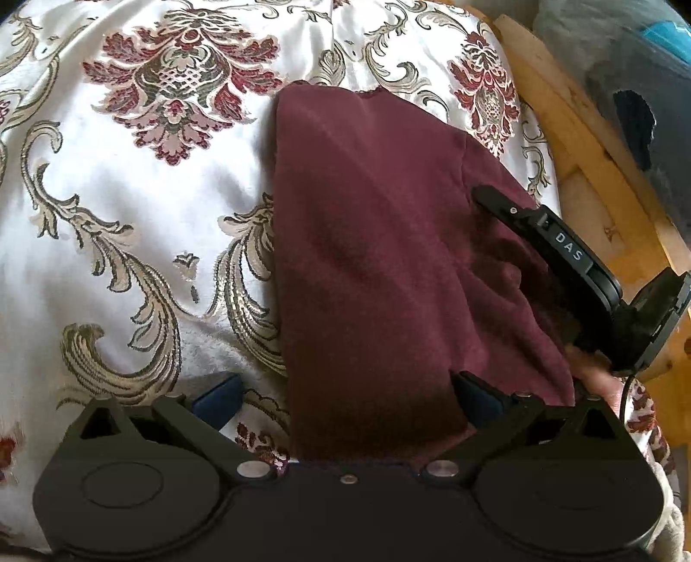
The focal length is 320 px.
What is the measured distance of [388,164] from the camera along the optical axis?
210mm

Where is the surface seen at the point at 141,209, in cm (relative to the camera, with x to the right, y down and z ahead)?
(-11.3, -4.8, 14.5)

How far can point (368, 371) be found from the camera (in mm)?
145

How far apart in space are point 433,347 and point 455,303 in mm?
32

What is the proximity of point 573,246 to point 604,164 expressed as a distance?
32.0 cm

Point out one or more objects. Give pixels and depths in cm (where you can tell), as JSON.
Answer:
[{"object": "dark maroon garment", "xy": [389, 260]}, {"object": "white floral bedspread", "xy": [130, 238], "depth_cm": 13.8}]

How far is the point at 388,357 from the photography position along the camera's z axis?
146 mm

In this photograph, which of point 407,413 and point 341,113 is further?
point 341,113

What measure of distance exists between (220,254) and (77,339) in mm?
88

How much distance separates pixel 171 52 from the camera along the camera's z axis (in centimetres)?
16.6

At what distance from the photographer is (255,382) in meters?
0.152

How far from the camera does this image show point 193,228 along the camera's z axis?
0.520 feet

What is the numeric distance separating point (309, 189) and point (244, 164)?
60 millimetres

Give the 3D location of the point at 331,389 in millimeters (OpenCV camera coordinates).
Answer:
(-8, 42, 147)

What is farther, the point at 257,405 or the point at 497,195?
the point at 497,195

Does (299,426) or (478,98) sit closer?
(299,426)

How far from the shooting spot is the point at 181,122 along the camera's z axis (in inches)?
6.96

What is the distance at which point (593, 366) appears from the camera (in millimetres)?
175
